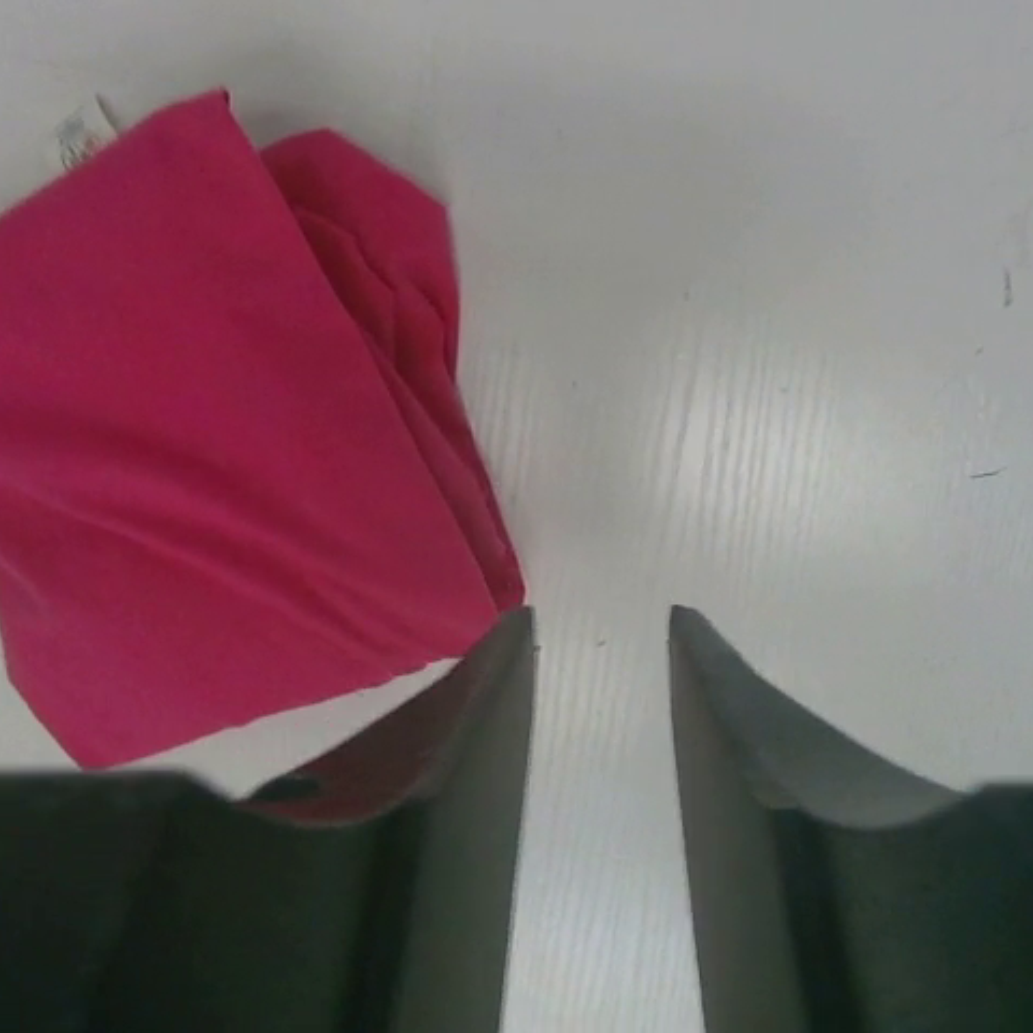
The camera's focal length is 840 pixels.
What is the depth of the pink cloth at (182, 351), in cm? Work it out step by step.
True size ≈ 18.0 cm
Edge pixels: (118, 143), (292, 706)
Size in pixels = √((292 - 118)² + (706 - 143)²) = 589 px
Depth = focal length × true size / size in pixels = 840 × 18.0 / 589 = 25.7 cm
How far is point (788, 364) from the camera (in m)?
0.303
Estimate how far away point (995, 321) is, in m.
0.300
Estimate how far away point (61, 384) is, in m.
0.247
